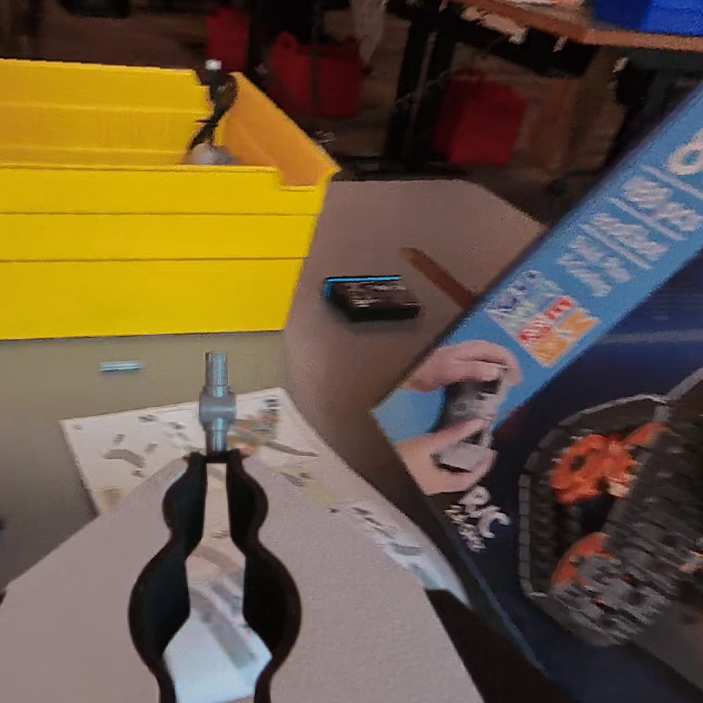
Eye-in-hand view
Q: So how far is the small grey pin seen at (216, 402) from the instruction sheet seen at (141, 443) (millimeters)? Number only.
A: 205
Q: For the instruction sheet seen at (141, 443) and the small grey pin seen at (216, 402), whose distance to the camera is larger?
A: instruction sheet
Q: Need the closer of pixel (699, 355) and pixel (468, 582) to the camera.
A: pixel (699, 355)
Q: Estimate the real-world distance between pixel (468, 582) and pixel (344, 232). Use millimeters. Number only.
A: 386
